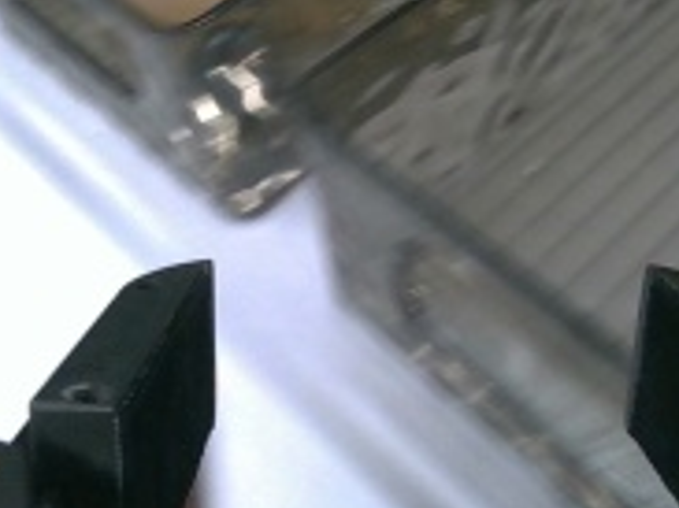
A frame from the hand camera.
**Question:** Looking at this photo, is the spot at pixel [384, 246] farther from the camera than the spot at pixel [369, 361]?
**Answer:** no

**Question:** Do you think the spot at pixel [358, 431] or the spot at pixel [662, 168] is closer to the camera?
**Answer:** spot at pixel [358, 431]

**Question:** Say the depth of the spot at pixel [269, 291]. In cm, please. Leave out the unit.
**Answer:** 23.1

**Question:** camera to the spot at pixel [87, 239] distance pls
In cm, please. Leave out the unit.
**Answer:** 24.9

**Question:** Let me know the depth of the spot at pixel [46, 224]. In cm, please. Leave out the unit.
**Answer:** 25.4

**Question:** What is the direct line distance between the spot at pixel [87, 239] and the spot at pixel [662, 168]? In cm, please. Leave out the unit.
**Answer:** 17.4

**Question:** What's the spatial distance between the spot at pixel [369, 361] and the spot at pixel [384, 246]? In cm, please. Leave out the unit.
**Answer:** 5.3

